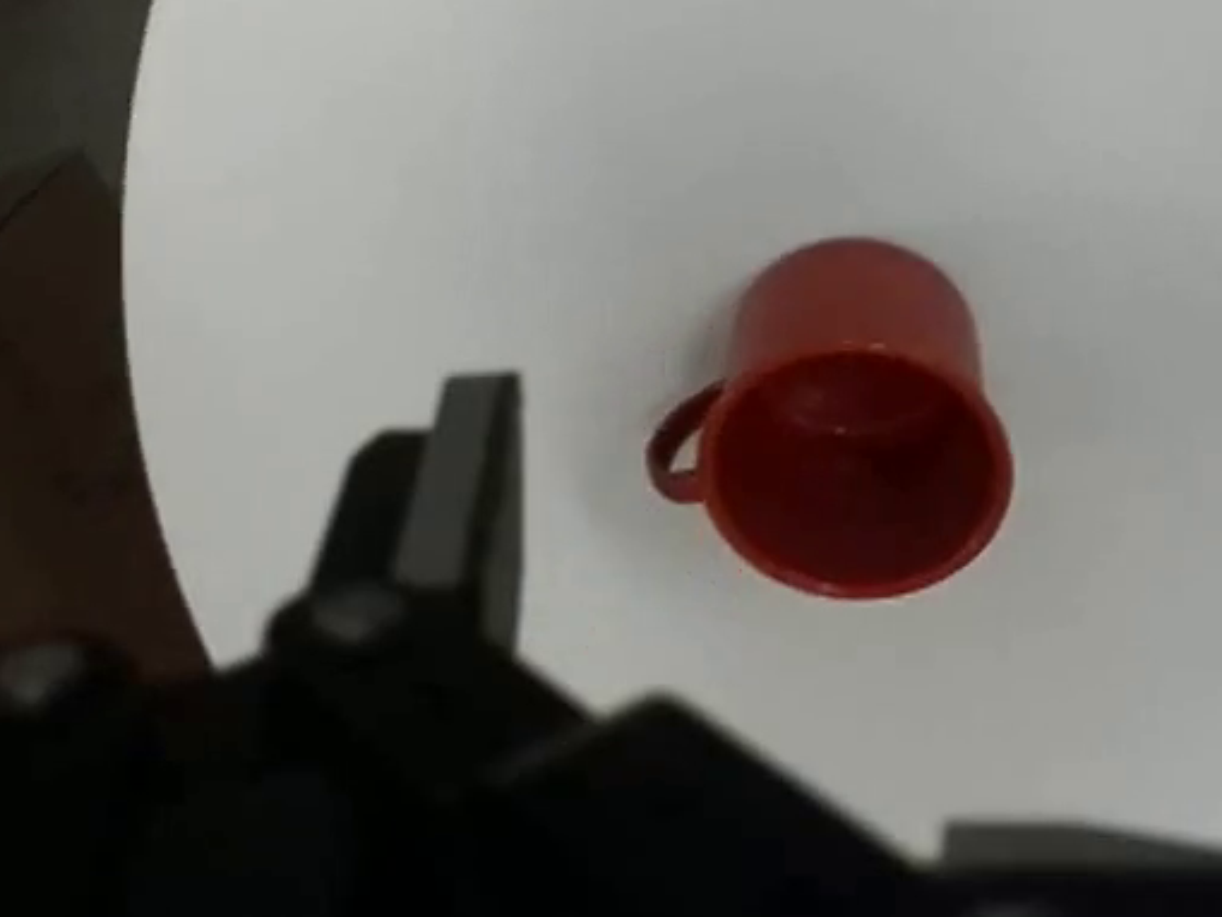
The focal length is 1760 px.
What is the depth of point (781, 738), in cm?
67.3
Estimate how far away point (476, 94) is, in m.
0.571
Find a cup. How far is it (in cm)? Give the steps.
Location: (851, 315)
Opposite edges: (766, 572), (953, 284)
Span in pixels = sqrt((953 - 766)^2 + (572 - 284)^2) = 343 px
True span ≈ 10.7 cm
Depth = focal length * true span / span in pixels = 1760 * 10.7 / 343 = 54.9 cm
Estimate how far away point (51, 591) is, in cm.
127.2
